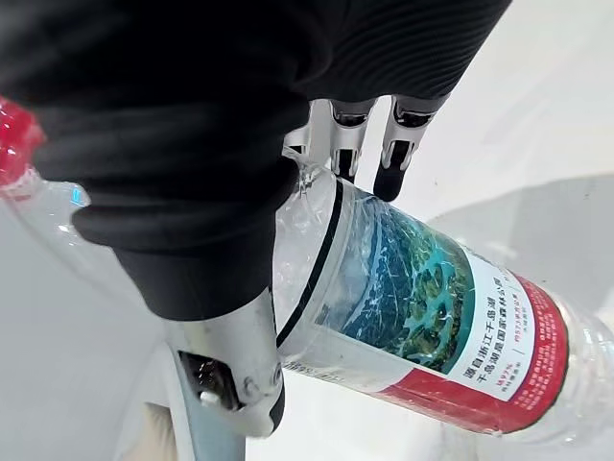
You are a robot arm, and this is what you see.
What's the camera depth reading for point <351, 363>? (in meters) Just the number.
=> 0.090
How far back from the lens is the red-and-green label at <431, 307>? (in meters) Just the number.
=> 0.089
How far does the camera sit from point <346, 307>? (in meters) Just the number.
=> 0.084
